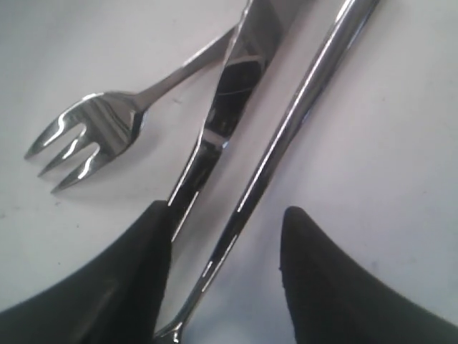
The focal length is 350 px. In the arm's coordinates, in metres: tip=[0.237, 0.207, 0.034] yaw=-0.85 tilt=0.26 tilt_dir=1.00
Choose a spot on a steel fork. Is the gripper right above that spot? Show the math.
Steel fork: pixel (93, 132)
Going straight down, the gripper lands at: (230, 227)
Gap right in the picture ~ -0.058 m
Gap up in the picture ~ 0.037 m
Picture right, in the arm's axes = (cos(yaw), sin(yaw)) = (cos(-0.85), sin(-0.85)) = (0.660, -0.751)
Picture up, in the arm's axes = (-sin(yaw), cos(yaw)) = (0.751, 0.660)
Move = gap right * picture right + gap up * picture up = -0.058 * (0.660, -0.751) + 0.037 * (0.751, 0.660) = (-0.010, 0.068) m
Target = tip + move = (0.237, 0.207) + (-0.010, 0.068) = (0.227, 0.275) m
Length of the move = sqrt((-0.010)**2 + 0.068**2) = 0.069 m
Lined up (within 0.02 m)? 0.069 >= 0.02, so no
